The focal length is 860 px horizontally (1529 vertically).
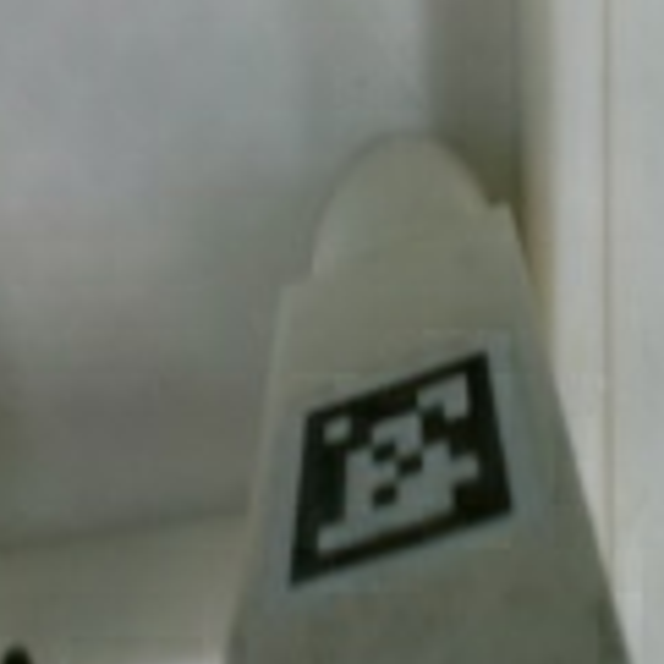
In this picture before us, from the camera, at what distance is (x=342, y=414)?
0.09m

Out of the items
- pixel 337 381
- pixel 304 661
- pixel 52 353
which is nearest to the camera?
pixel 304 661

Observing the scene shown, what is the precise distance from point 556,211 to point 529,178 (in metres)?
0.02

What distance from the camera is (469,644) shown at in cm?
6.7

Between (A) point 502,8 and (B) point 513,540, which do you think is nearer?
(B) point 513,540

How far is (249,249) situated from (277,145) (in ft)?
0.04

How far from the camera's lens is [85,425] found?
0.15 m

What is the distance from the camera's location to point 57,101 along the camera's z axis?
139 mm

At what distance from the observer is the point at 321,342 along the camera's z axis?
4.15 inches

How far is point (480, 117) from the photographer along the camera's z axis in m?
0.14

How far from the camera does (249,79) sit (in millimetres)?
137

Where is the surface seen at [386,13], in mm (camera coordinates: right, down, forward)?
(9, -28, 134)

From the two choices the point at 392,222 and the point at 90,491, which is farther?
the point at 90,491

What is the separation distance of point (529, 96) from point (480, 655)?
0.07 metres

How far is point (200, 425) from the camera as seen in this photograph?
15.0 cm

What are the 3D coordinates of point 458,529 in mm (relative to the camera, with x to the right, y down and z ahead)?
(11, 10, 76)

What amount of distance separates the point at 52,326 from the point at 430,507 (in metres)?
0.09

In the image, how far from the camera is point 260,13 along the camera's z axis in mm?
135

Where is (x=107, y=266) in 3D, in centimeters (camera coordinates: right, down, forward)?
(-3.7, -0.6, 14.4)

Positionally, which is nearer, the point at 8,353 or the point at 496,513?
the point at 496,513

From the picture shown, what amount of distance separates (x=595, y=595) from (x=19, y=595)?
10.9 centimetres

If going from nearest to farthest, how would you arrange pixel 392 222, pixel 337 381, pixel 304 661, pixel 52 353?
pixel 304 661 < pixel 337 381 < pixel 392 222 < pixel 52 353
